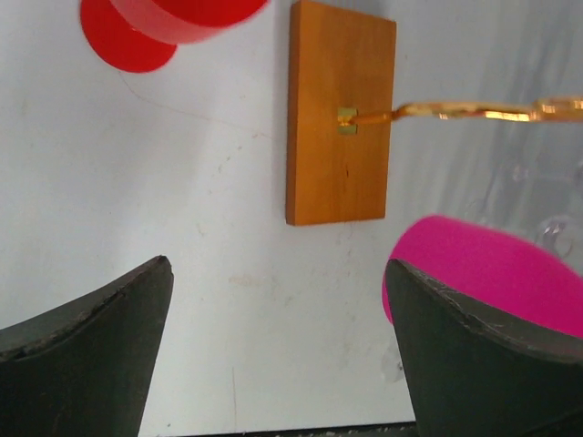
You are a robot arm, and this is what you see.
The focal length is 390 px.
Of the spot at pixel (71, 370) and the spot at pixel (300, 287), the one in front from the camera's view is the spot at pixel (71, 370).
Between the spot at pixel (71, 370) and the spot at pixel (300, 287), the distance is 35.8 centimeters.
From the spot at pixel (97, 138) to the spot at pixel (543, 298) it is 31.6 centimeters.
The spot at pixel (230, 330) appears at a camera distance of 39.4 centimeters.
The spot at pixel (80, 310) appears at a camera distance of 9.2 centimeters.
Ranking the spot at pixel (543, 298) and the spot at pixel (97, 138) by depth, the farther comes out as the spot at pixel (97, 138).
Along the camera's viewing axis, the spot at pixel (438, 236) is 22.8 centimeters out.
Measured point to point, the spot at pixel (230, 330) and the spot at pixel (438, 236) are 24.5 centimeters apart.
